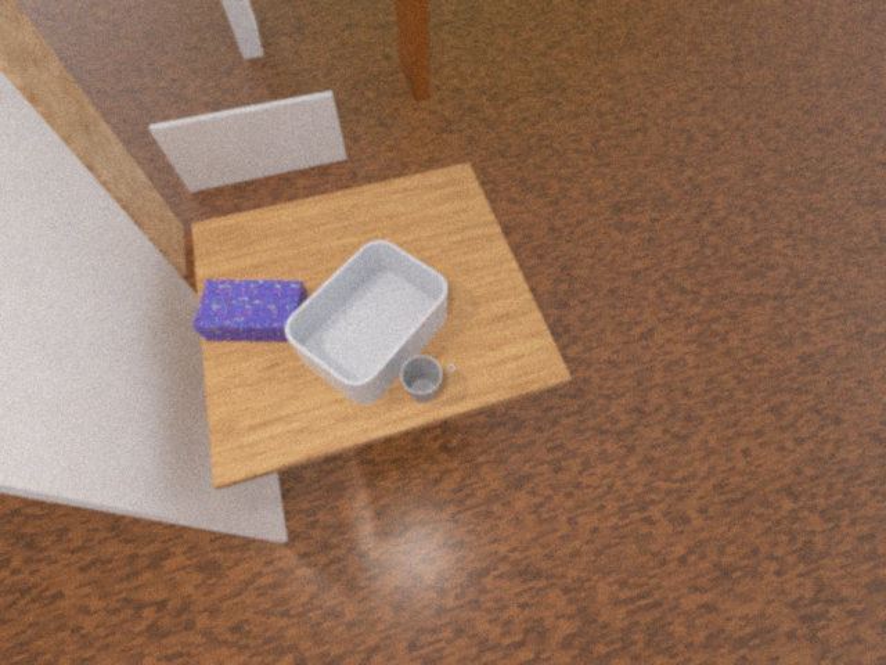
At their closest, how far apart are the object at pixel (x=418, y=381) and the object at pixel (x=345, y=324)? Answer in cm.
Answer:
2cm
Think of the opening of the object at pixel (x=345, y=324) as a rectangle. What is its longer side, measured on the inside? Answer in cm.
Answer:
30cm
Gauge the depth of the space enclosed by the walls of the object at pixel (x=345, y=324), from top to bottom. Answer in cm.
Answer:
11cm
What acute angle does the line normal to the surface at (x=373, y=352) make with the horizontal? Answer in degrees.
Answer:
90°
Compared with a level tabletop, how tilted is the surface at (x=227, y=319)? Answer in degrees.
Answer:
0°
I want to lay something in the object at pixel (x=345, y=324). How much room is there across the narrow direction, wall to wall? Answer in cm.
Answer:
21cm
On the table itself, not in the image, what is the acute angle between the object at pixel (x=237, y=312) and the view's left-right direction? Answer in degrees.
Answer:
0°
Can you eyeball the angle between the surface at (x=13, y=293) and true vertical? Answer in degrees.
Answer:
0°
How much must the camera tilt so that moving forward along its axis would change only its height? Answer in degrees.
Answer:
27°
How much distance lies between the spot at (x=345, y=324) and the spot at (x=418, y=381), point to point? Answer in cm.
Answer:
22cm
